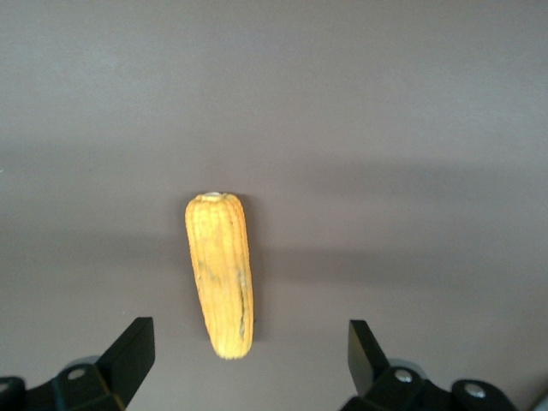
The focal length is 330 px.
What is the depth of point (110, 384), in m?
0.113
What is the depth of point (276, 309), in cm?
33.3
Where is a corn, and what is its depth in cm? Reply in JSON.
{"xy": [214, 216], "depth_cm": 26.2}
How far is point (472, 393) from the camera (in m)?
0.094
